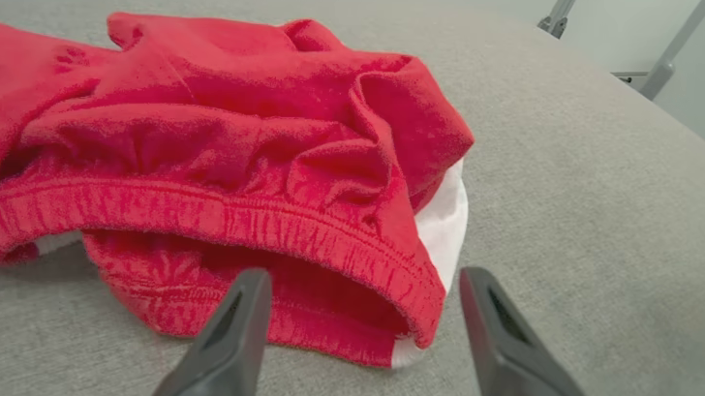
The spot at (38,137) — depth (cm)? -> approx. 14.4 centimeters
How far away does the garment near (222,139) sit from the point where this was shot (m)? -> approx. 0.158 meters
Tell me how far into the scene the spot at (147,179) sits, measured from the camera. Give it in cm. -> approx. 15.5 centimeters
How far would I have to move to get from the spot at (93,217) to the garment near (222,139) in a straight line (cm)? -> approx. 4.5 centimeters
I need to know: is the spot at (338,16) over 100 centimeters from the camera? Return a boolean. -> false
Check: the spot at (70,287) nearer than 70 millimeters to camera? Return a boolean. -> false
